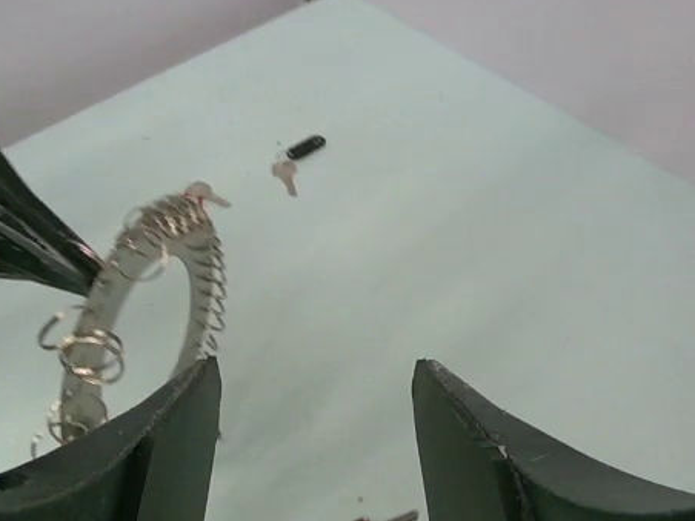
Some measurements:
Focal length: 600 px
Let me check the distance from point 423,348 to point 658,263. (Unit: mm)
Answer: 232
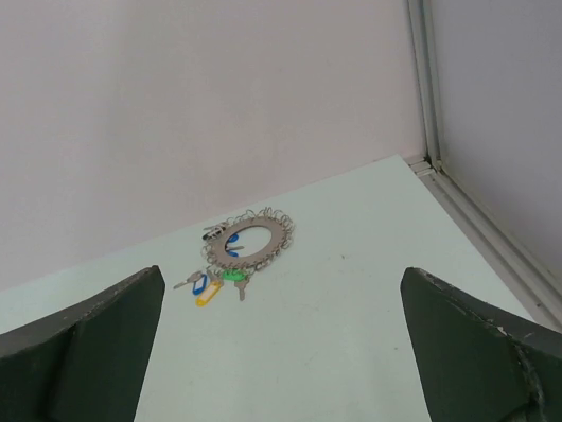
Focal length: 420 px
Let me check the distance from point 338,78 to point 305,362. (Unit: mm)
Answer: 468
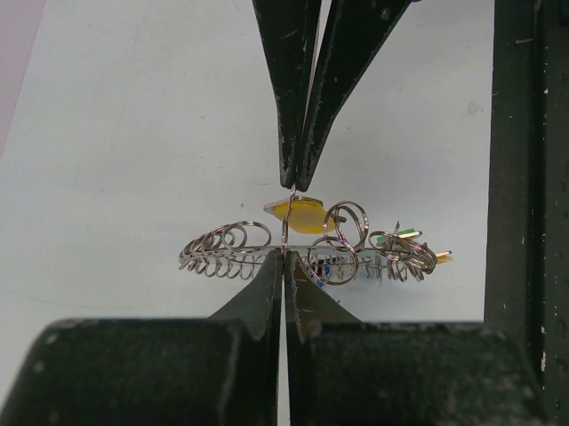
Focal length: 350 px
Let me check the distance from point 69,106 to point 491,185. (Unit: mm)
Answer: 590
